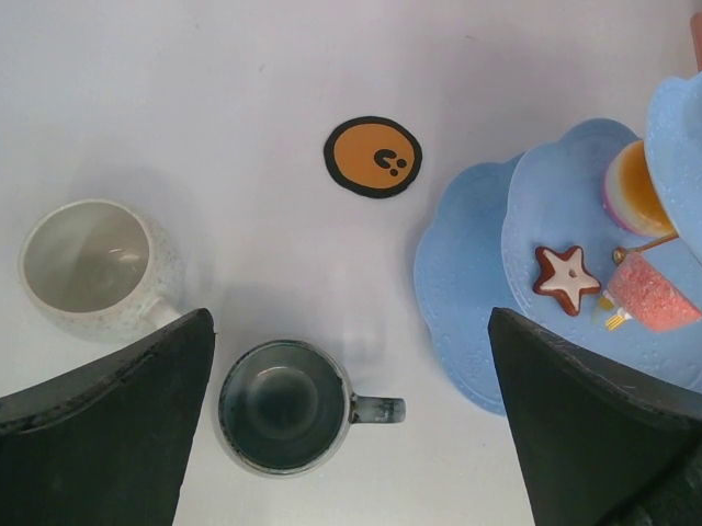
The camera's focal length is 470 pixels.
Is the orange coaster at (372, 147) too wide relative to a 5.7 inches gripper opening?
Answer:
No.
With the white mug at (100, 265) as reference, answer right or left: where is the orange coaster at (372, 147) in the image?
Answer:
Right.
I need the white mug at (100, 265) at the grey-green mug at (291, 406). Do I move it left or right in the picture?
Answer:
Right.
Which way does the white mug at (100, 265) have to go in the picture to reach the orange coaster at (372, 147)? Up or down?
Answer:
Up.
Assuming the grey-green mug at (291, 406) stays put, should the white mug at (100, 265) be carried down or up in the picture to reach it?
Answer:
Down.
